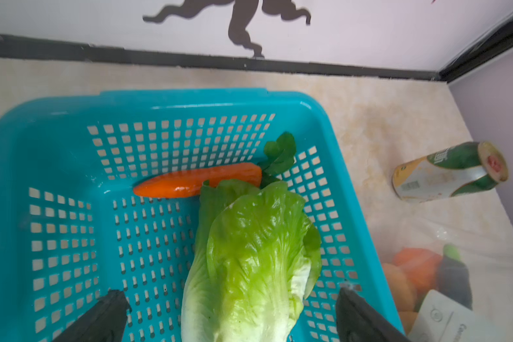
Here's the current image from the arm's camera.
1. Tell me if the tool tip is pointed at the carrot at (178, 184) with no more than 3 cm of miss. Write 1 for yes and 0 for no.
0
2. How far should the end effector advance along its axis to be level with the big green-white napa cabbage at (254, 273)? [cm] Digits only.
5
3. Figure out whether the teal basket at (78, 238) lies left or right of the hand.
left
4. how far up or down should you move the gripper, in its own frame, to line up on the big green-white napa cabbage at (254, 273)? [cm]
down by 5
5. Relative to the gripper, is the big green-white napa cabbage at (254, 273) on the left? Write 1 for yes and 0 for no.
0
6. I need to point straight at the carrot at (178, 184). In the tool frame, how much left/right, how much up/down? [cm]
left by 5, down by 2
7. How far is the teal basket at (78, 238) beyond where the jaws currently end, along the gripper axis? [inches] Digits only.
3
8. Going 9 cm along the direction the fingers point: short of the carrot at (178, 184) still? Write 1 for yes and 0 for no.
1
